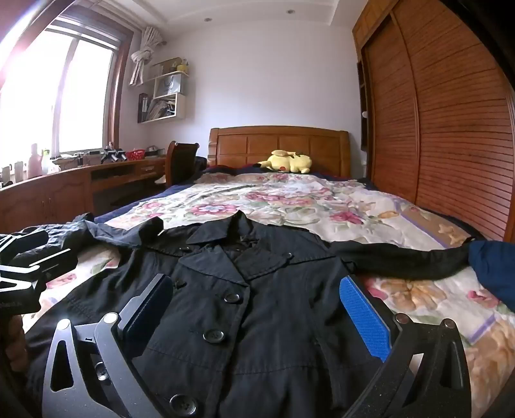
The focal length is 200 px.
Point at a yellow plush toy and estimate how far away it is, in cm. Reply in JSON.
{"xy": [281, 160], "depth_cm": 163.5}
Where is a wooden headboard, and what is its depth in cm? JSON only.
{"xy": [238, 147], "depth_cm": 186.2}
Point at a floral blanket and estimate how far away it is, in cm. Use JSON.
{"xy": [337, 211], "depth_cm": 73.0}
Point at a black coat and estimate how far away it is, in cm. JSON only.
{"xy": [288, 351], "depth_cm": 15.3}
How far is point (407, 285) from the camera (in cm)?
26.7
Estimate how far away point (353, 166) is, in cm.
183.9
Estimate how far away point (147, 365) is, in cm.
12.3
